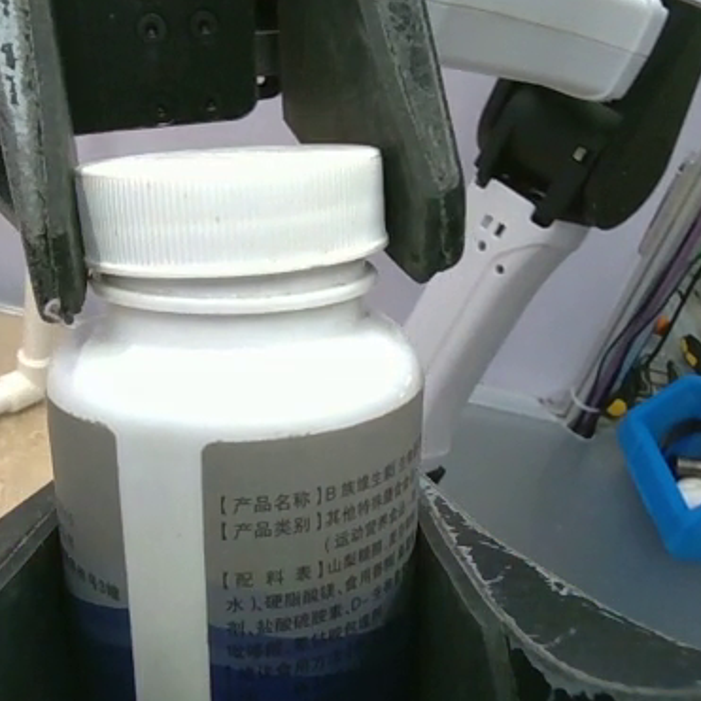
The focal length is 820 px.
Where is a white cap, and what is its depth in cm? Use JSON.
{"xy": [248, 210], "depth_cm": 8.8}
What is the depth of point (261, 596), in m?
0.10
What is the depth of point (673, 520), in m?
0.72
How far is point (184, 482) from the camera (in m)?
0.09
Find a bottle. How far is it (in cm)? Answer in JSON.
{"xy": [237, 384], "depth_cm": 9.1}
